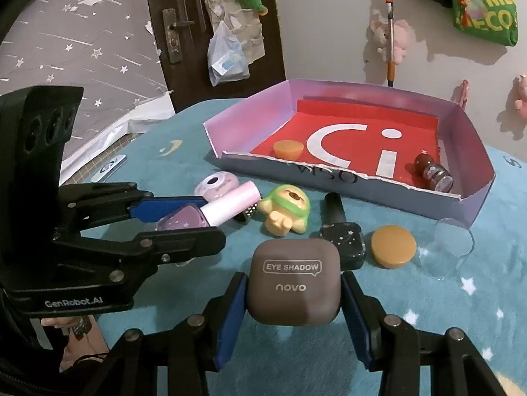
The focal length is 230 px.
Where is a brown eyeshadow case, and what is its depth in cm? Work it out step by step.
Pixel: (293, 287)
Endpoints: (249, 282), (340, 282)
Size in the image = 340 - 249 = 91 px
Real size ≈ 4.5 cm
Distance = focal length · real size / size in the image = 230 · 4.5 / 91 = 11.4 cm
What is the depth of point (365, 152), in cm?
28.6
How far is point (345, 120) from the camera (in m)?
0.356
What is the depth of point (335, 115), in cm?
36.7
